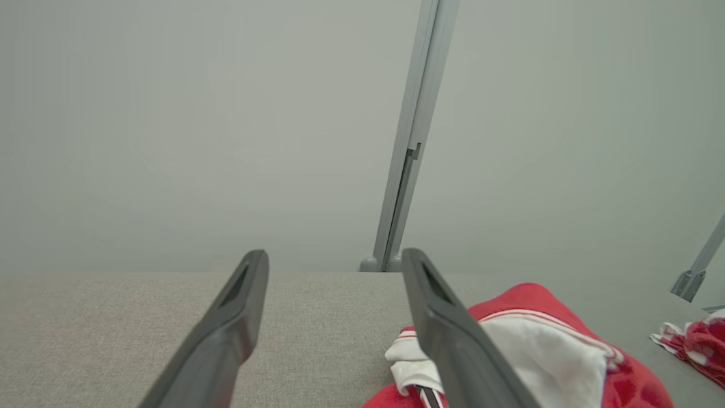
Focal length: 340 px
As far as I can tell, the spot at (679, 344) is 37.3 cm from the camera.
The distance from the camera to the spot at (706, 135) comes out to 82.7 cm.
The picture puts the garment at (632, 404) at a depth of 16.0 cm.
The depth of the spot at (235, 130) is 56.5 cm.
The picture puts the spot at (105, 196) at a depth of 54.0 cm.
